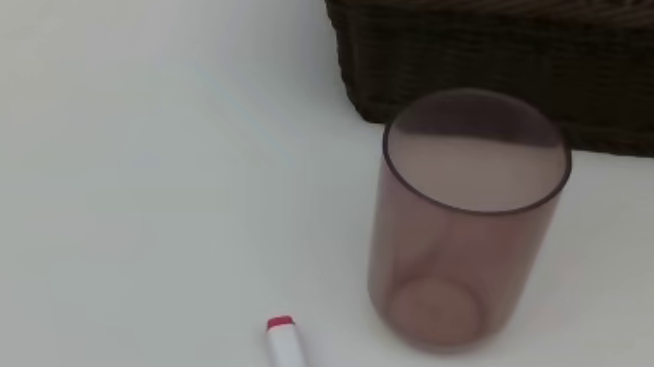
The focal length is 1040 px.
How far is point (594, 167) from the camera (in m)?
0.47
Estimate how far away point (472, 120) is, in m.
0.37
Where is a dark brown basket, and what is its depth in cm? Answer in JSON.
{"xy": [594, 28], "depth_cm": 41.4}
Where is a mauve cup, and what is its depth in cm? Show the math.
Location: (476, 168)
Edge pixels: (402, 335), (501, 94)
Size in the image = sqrt((501 - 402)^2 + (335 - 94)^2) = 261 px
True size ≈ 9.8 cm
Depth = focal length * true size / size in the image = 1040 * 9.8 / 261 = 39.0 cm
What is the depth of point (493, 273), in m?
0.36
